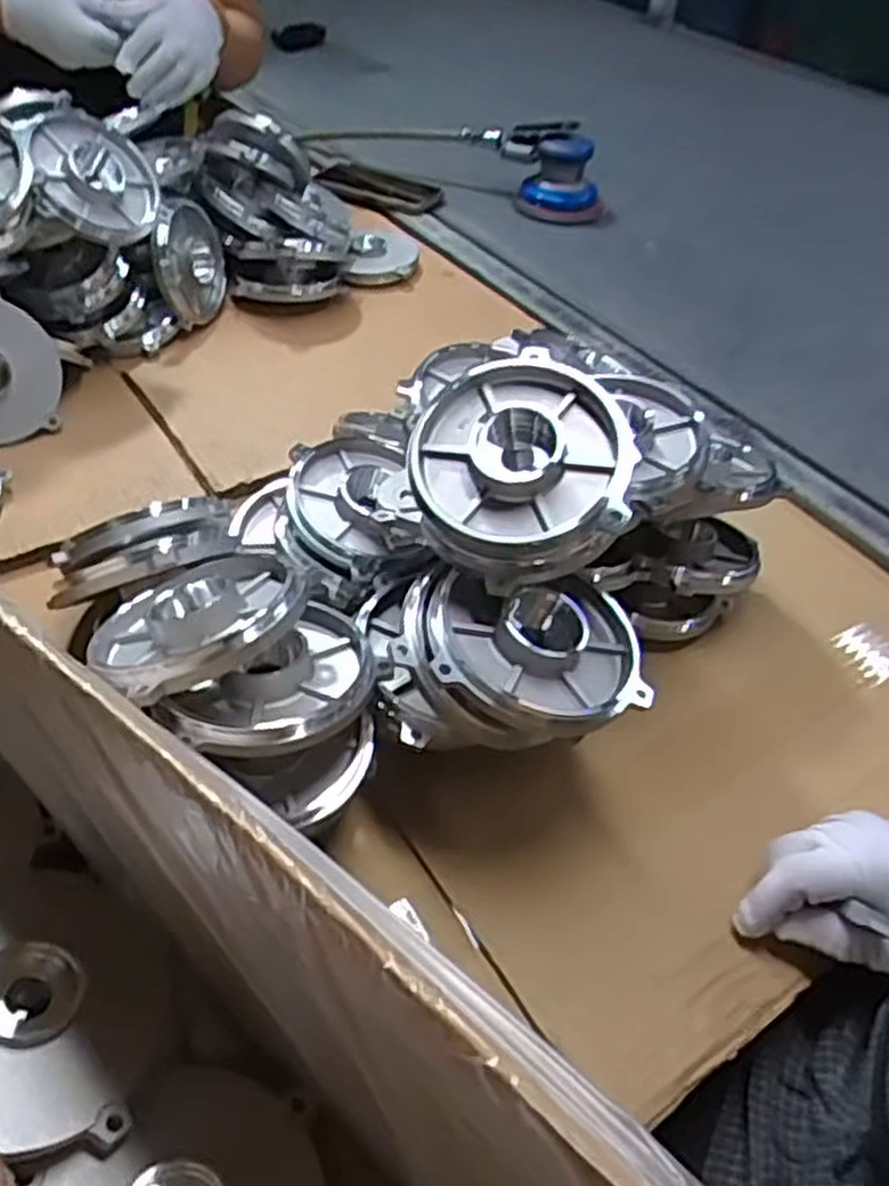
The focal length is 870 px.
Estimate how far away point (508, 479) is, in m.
0.440
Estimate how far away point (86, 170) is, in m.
0.717
